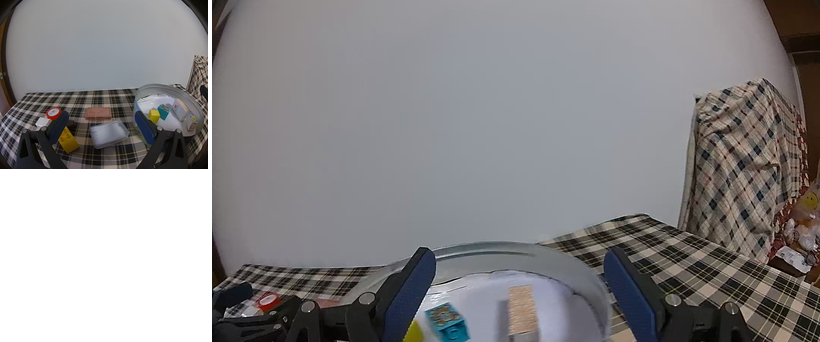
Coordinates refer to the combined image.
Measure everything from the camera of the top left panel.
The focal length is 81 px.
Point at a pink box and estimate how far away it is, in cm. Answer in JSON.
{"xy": [98, 113], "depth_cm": 22.0}
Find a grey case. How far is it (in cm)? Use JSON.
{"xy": [109, 132], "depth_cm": 15.6}
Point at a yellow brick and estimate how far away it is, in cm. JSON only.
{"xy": [68, 140], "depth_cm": 11.7}
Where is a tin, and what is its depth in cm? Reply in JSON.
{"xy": [167, 87], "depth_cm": 26.5}
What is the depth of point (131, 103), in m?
0.281
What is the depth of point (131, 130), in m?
0.176
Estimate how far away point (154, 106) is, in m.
0.240
